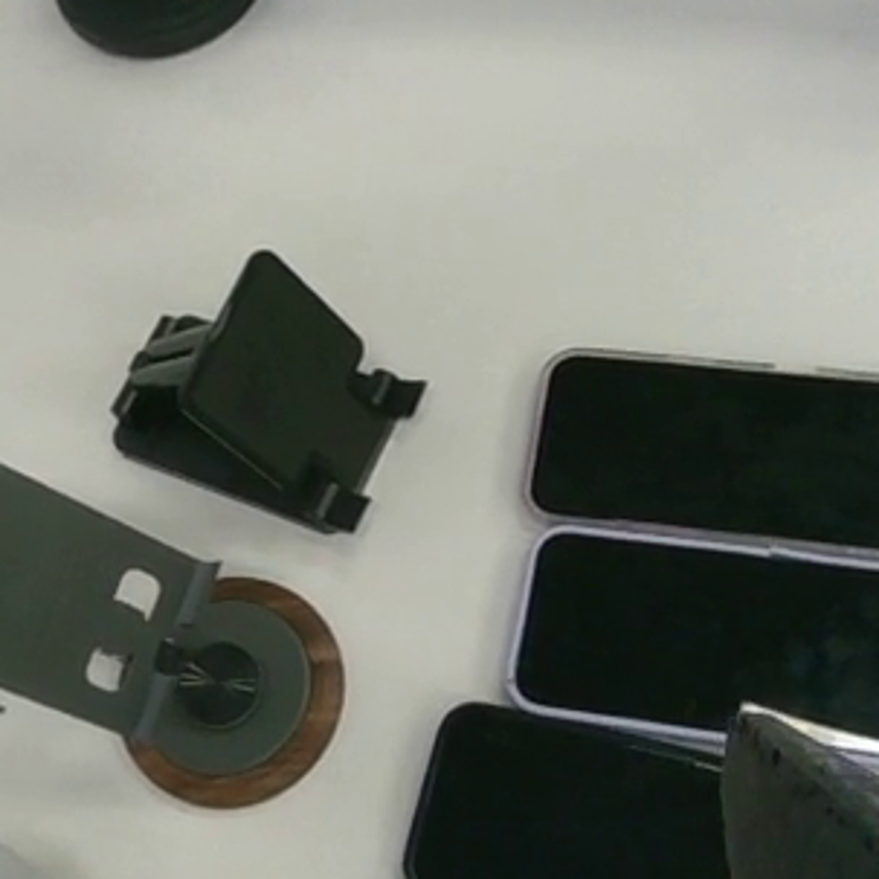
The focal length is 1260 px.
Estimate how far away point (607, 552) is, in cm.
48.0
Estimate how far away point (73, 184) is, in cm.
60.3
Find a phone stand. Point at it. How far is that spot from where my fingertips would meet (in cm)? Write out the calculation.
Where the fingertips would meet: at (351, 744), depth ≈ 14.9 cm
Phone stand: at (259, 416), depth ≈ 46.2 cm
Ahead = object depth - fingertip depth = 46.2 - 14.9 = 31.3 cm
Right of the fingertips ≈ -3.8 cm
Down from the fingertips ≈ -8.2 cm
Distance = √(ahead² + right² + down²) = √(31.3² + (-3.8)² + (-8.2)²) = 32.6 cm
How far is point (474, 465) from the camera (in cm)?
51.2
